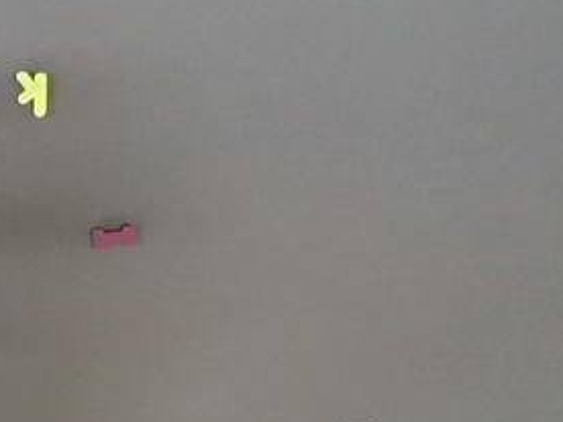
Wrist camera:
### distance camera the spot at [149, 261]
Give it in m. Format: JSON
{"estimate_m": 0.622}

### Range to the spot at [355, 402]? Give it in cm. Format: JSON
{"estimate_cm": 69.2}

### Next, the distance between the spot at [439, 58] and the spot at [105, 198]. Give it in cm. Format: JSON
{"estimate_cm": 27.5}

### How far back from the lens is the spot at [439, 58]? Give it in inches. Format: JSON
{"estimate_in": 24.1}

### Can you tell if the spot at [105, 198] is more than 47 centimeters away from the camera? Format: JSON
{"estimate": true}

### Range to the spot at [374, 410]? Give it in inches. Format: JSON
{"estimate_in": 27.4}

